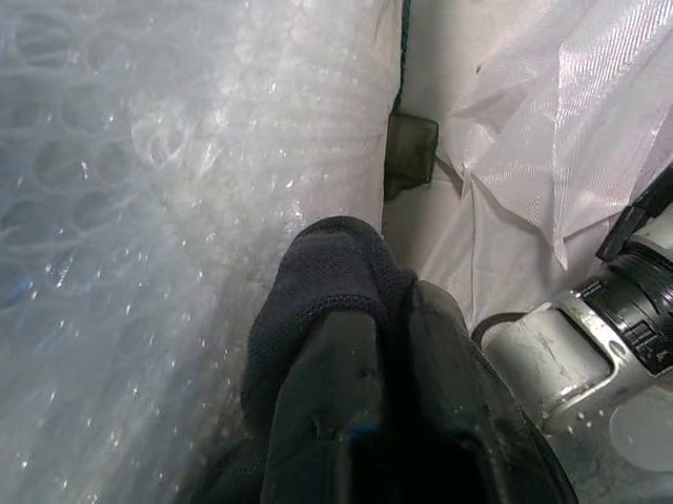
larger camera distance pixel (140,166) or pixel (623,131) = pixel (623,131)
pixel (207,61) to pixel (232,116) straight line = 0.6in
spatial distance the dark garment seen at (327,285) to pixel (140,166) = 1.8in
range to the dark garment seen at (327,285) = 3.1in
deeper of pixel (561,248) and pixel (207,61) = pixel (561,248)
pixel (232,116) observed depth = 4.4in
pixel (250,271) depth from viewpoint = 5.0in
